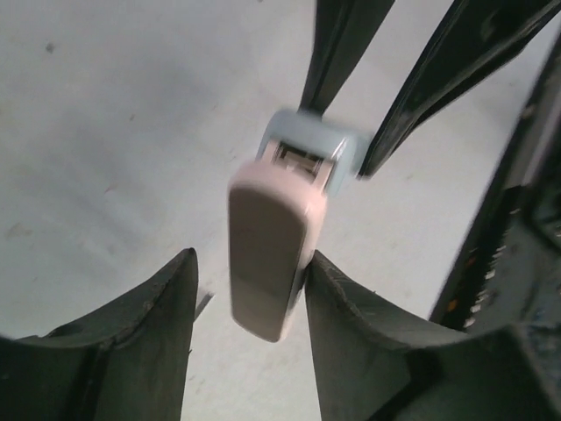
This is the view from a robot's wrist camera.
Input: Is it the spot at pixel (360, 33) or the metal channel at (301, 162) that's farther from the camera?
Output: The spot at pixel (360, 33) is further away.
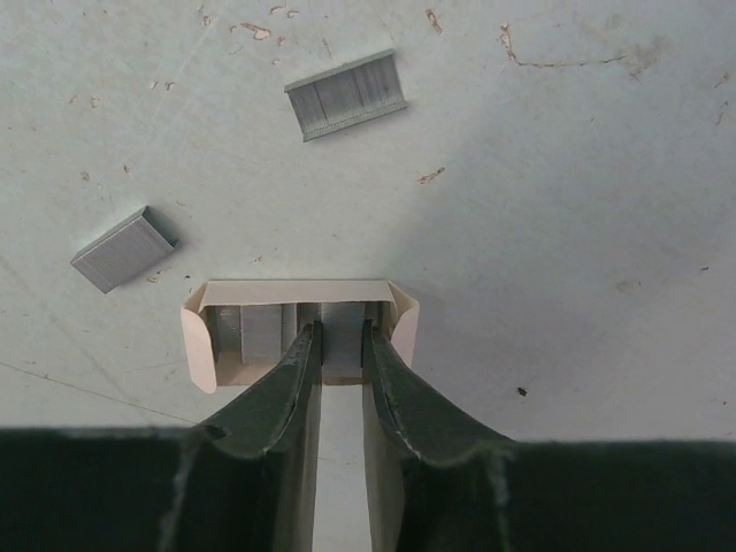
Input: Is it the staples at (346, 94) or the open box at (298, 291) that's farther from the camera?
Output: The open box is further away.
